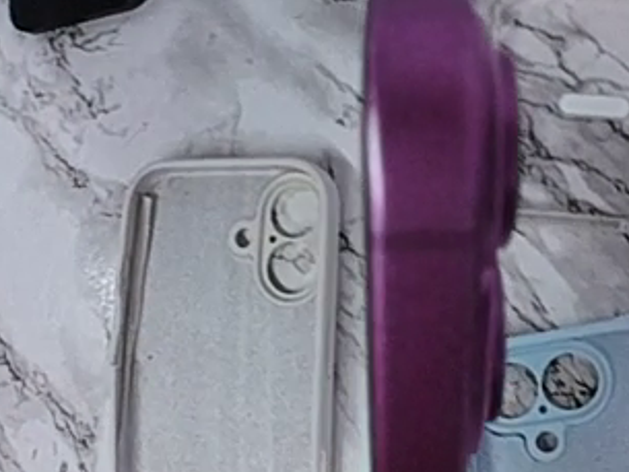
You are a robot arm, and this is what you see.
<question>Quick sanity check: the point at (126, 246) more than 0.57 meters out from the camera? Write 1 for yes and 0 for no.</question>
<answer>0</answer>
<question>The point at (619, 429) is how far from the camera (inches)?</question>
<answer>~7 inches</answer>
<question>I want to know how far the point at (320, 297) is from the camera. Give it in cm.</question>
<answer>~22 centimeters</answer>
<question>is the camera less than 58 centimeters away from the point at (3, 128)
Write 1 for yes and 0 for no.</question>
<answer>1</answer>
